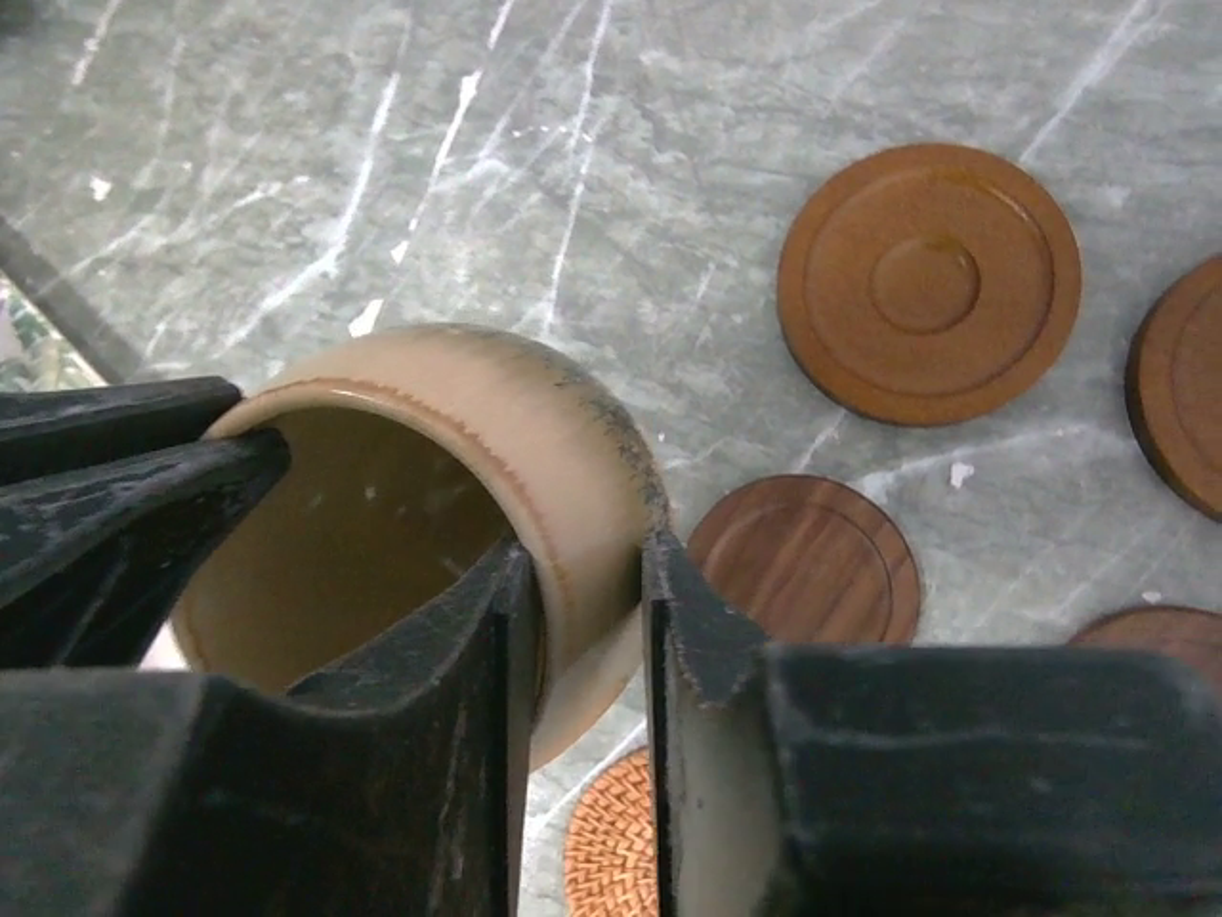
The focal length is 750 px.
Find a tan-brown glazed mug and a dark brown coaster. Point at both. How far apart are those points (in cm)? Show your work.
Tan-brown glazed mug: pixel (440, 438), depth ~ 12.6 cm
Dark brown coaster: pixel (930, 277), depth ~ 28.5 cm
Offset in the image plane ~ 16.1 cm
Depth offset = 28.5 - 12.6 = 15.9 cm
Distance = sqrt(offset in the image plane**2 + depth offset**2) = sqrt(16.1**2 + 15.9**2) = 22.6 cm
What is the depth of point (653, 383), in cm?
31.2
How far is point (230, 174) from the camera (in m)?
0.371
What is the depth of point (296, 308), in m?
0.353
